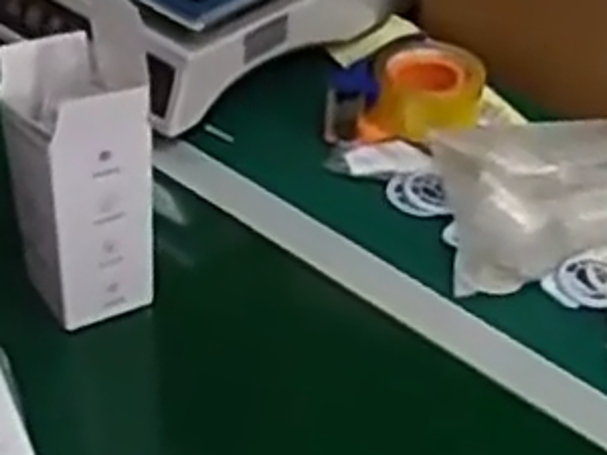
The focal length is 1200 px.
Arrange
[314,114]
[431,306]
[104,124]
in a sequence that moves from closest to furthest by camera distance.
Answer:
[104,124] → [431,306] → [314,114]

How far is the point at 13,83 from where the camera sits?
2.722 ft

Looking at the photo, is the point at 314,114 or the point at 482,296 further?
the point at 314,114

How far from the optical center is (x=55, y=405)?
3.336 feet

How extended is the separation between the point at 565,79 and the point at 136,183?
2.177 ft

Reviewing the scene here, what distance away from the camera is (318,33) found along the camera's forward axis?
115.1cm

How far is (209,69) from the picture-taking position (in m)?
1.04

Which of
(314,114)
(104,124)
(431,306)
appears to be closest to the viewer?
(104,124)

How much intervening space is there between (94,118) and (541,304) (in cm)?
37.7

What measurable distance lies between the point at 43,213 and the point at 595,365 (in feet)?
1.38

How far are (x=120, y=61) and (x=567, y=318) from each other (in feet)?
1.30

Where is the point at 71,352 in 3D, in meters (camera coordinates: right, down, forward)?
(-0.190, 0.103, 0.988)

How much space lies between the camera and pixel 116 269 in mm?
878

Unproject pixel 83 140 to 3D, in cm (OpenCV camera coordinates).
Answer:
(-14.4, -5.7, 80.3)

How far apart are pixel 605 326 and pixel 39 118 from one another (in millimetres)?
455

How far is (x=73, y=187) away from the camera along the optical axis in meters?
0.82

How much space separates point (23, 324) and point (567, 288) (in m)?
0.49

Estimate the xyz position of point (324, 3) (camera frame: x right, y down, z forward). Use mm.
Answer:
(21, -210, 1138)

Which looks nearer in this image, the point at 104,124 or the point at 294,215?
the point at 104,124

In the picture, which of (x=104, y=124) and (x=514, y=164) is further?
(x=514, y=164)

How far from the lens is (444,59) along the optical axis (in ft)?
3.60

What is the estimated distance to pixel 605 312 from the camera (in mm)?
941

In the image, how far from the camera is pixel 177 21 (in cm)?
100.2
